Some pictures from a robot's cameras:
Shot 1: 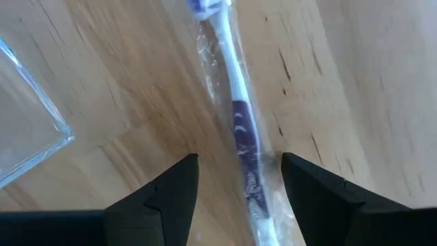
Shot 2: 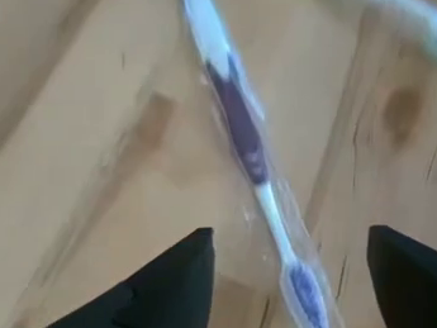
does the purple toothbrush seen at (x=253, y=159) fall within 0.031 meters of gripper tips no
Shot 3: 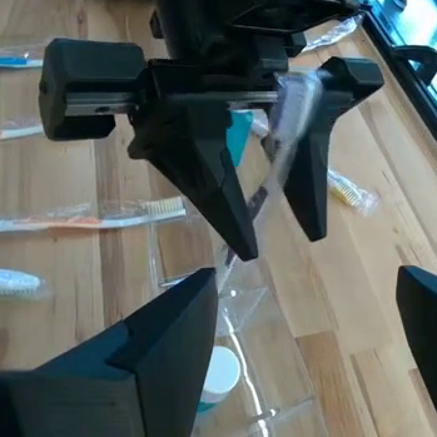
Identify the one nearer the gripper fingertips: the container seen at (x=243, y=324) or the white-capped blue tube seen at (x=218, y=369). white-capped blue tube
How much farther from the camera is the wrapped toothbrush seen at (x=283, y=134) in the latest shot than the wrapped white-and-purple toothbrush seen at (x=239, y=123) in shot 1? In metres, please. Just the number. 0.12
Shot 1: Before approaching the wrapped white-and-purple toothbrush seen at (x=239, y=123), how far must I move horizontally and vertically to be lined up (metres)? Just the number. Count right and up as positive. [+0.00, +0.02]
